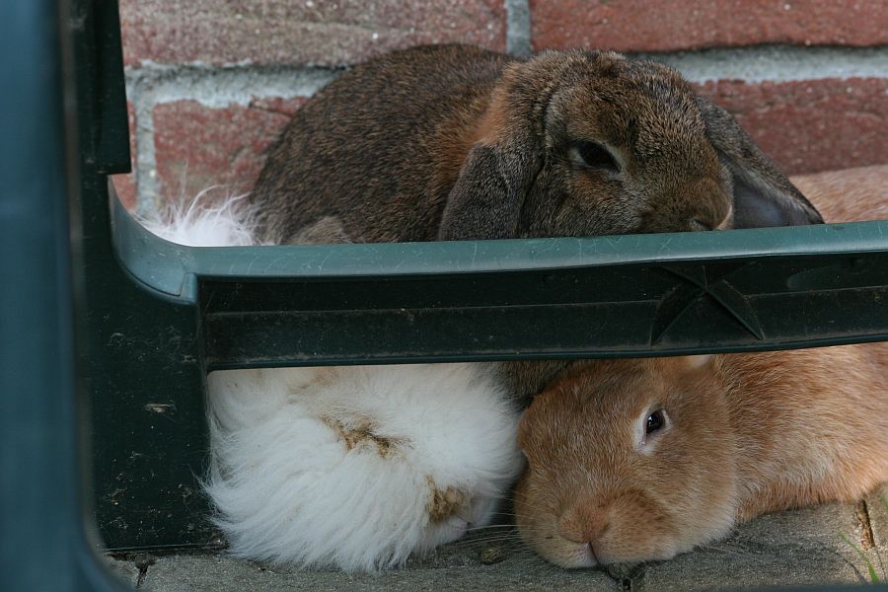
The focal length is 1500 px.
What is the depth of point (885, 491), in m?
0.751
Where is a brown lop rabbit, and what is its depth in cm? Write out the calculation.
Position in the image: (516, 156)
Opposite edges: (271, 156), (788, 180)
Size in the image = √((788 − 271)² + (180 − 156)²) = 518 px
Real size ≈ 27.0 cm
Distance = focal length × real size / size in the image = 1500 × 27.0 / 518 = 78.2 cm
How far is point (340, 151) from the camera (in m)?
0.857
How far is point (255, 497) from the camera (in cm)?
68.9
